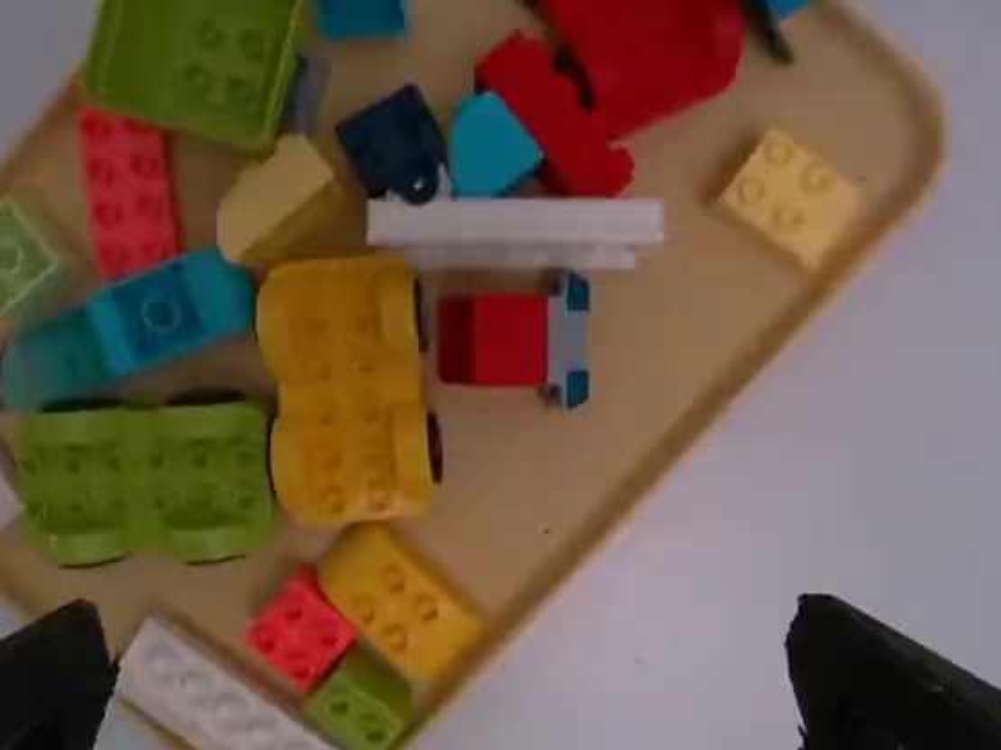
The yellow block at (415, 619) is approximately 3.4 cm in width.
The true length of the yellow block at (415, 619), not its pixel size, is 6.2 cm.
